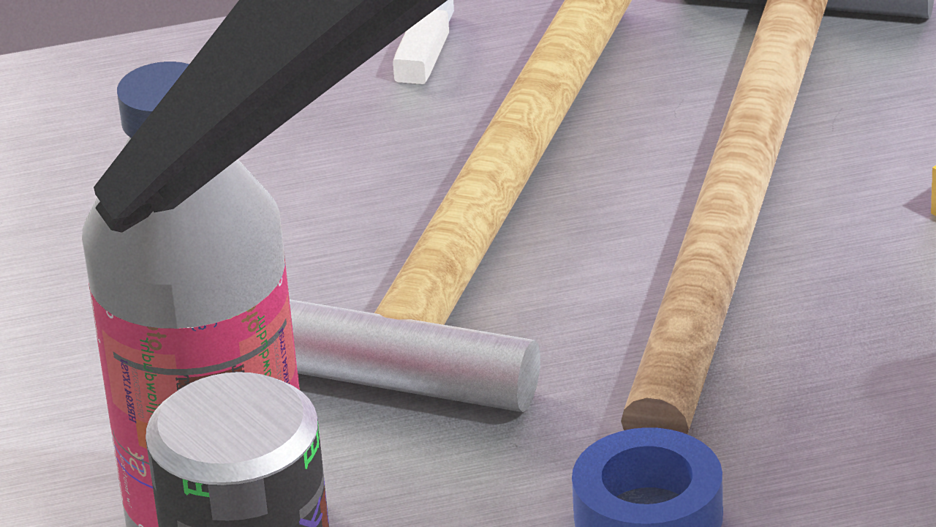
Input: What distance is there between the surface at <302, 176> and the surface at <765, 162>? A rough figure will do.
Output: ~0.2 m
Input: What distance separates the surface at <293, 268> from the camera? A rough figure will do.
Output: ~1.3 m
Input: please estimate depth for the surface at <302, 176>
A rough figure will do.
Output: ~1.4 m
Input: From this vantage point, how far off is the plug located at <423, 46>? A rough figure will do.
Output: ~1.4 m
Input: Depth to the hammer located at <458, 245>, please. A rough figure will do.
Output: ~1.3 m
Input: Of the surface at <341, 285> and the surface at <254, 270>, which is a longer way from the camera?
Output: the surface at <341, 285>
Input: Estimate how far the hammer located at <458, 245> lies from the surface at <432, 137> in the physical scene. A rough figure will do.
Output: ~0.1 m
